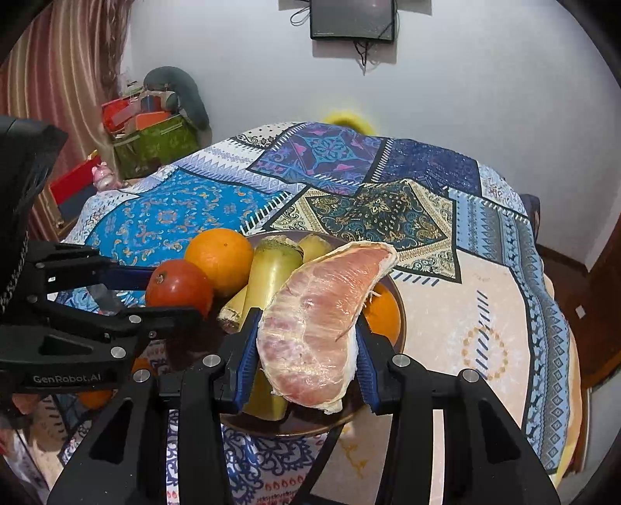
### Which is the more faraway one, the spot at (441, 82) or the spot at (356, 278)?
The spot at (441, 82).

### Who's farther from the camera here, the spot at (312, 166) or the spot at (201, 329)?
The spot at (312, 166).

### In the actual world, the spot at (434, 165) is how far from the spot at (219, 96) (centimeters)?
Roughly 136.8 cm.

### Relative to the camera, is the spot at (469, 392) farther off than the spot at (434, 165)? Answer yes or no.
No.

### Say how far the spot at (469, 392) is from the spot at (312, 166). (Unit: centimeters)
Roughly 41.5 cm.

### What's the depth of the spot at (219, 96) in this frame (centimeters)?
Roughly 116.3 cm.

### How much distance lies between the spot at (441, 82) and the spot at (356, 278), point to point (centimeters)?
Roughly 121.9 cm.

